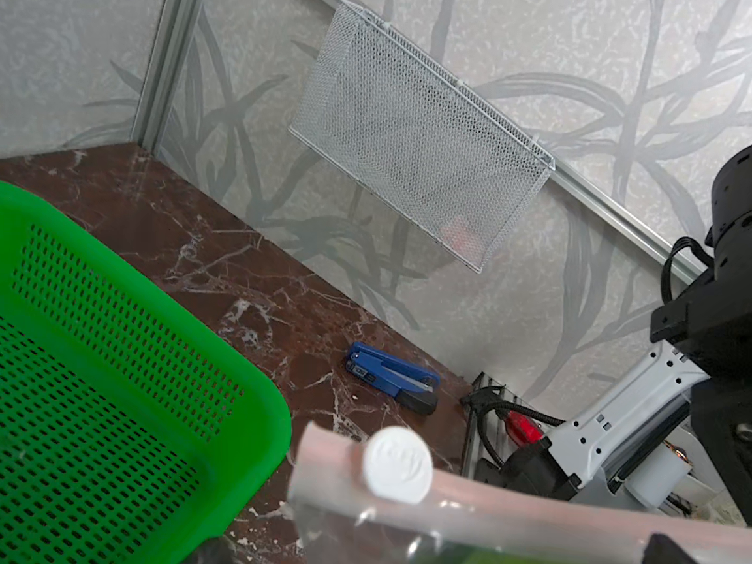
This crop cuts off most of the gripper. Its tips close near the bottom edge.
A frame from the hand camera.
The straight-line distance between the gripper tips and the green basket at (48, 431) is 428 millimeters.
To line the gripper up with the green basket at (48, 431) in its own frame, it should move 327 millimeters left and 164 millimeters down.
